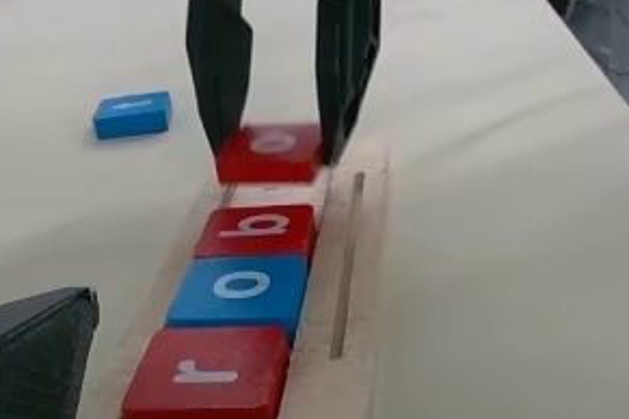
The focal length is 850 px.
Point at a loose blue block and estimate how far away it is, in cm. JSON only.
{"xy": [135, 115], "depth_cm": 35.5}
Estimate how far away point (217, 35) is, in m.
0.252
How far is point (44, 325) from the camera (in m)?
0.084
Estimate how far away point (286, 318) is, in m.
0.196
